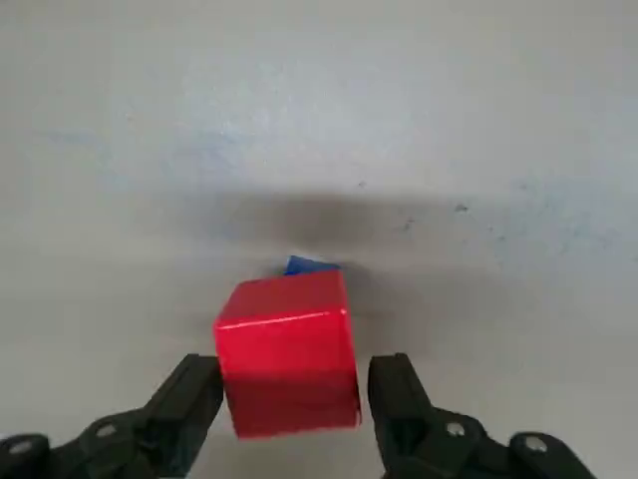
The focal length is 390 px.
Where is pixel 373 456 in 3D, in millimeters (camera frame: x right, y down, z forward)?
(35, 146, 264)

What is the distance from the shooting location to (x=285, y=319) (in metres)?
0.129

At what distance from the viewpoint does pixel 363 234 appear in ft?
0.764

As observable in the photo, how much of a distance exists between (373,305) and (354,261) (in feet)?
0.101

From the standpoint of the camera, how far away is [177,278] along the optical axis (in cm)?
23.9

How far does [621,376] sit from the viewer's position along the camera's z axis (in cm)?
25.2

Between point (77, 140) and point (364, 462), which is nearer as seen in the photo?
point (77, 140)

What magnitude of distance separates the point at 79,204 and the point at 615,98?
1.047 ft

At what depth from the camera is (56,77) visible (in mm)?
216

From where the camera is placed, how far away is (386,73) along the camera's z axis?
21.6 cm

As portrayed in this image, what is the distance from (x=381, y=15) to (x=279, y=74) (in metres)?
0.064

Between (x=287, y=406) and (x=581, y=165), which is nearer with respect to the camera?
(x=287, y=406)

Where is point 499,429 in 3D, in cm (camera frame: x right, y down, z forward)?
(12.1, 12.6, 26.0)

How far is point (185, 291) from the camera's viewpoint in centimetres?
24.1

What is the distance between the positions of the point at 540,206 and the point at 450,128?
0.239ft

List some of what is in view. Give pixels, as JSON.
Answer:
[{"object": "smaller blue wooden cube", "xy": [311, 265]}]

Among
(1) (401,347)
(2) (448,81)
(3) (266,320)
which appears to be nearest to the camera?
(3) (266,320)

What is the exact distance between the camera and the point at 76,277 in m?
0.239
